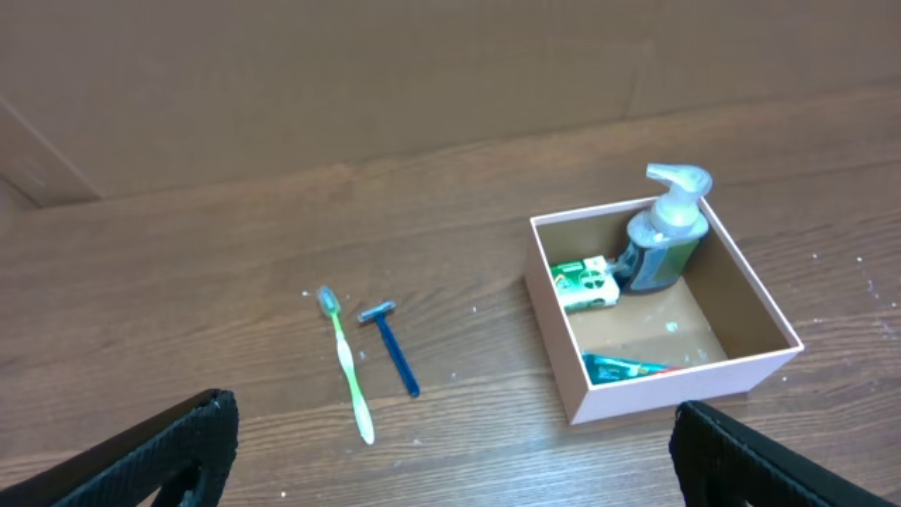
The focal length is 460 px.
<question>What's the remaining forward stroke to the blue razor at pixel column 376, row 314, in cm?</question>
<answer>36.9 cm</answer>
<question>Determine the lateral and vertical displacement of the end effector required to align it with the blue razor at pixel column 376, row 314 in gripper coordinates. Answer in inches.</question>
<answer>3.4 in to the left / 8.6 in down</answer>
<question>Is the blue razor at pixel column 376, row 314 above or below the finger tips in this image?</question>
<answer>above</answer>
